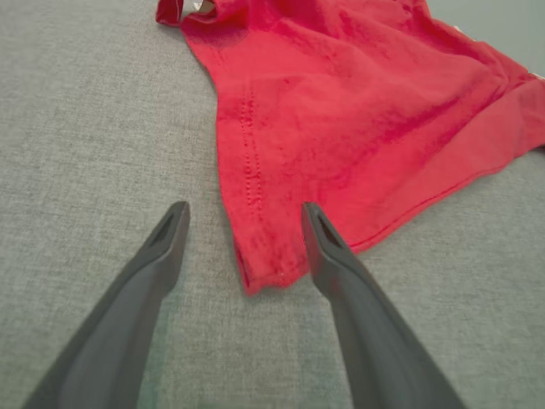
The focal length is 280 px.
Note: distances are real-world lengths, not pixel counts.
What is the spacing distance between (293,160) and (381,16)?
24.0cm

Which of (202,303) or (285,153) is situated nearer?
(202,303)

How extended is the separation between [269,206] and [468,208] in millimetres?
115

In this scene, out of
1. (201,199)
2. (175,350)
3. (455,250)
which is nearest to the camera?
(175,350)

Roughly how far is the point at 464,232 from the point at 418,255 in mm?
36

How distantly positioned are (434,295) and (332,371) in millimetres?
59

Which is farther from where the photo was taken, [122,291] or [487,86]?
[487,86]

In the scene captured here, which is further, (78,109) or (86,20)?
(86,20)

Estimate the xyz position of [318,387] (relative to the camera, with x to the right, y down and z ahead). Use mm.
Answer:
(16, 63, 98)

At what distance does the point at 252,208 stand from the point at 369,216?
0.190ft

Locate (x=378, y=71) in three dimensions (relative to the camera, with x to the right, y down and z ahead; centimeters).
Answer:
(7.2, -9.1, 19.2)

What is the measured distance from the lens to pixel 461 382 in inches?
4.46

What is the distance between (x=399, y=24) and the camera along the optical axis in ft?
0.928

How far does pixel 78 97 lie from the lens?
0.131m

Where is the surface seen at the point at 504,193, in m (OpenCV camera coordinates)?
(0.140, -0.007, 0.179)

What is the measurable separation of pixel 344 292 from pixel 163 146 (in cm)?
10.2

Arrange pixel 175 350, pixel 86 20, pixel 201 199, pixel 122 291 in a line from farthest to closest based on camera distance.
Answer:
pixel 86 20 → pixel 201 199 → pixel 175 350 → pixel 122 291

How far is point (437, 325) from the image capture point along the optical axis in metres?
0.122

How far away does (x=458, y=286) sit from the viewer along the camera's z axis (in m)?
0.134

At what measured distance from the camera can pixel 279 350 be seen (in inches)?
3.90

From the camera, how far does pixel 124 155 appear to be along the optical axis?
0.120 m

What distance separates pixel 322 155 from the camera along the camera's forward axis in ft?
0.471

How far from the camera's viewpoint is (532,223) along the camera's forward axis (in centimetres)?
17.1
